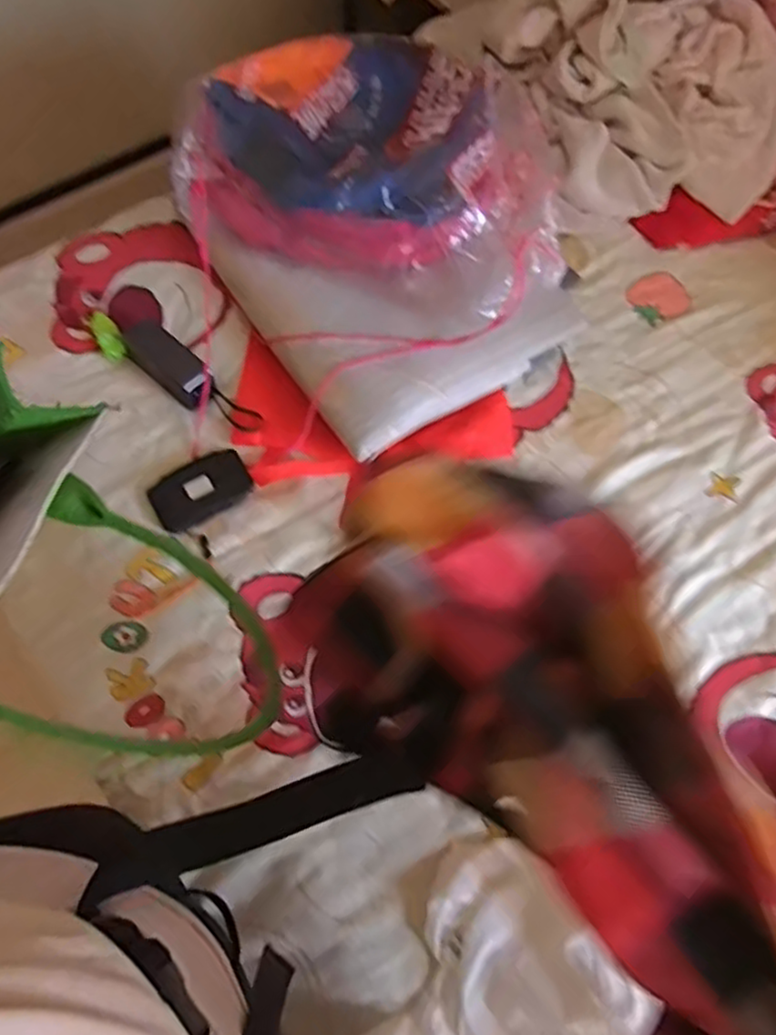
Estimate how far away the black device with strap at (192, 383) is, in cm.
90.8
